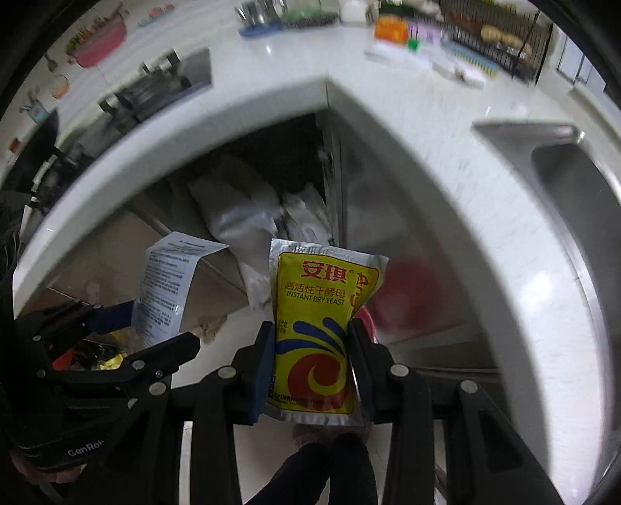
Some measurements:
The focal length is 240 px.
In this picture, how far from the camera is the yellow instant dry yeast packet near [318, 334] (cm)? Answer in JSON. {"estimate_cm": 11.3}
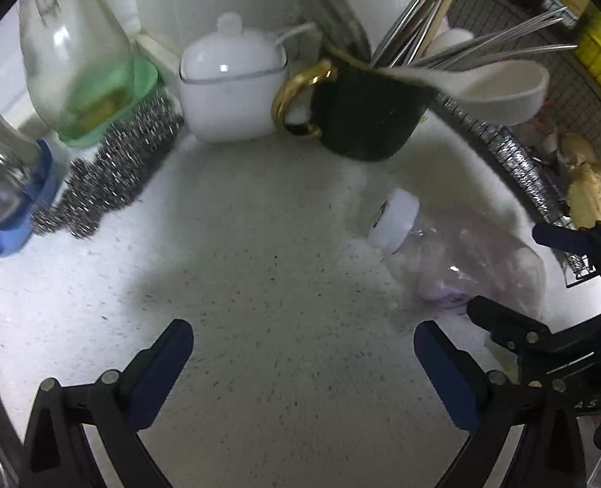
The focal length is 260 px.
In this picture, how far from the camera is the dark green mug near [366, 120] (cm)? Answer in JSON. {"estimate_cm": 14.6}
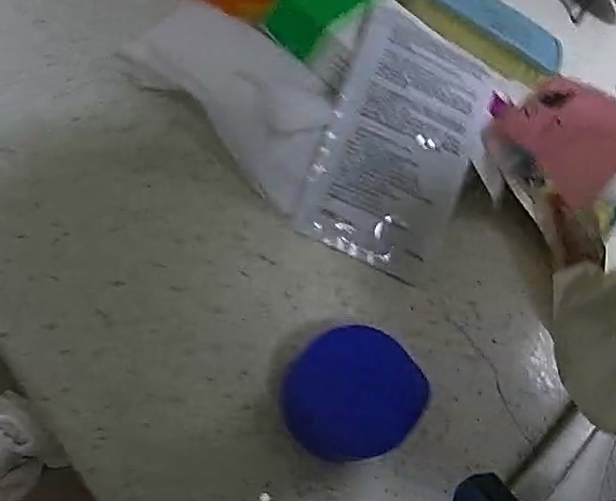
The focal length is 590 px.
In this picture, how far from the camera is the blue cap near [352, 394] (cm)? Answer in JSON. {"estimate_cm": 18.8}
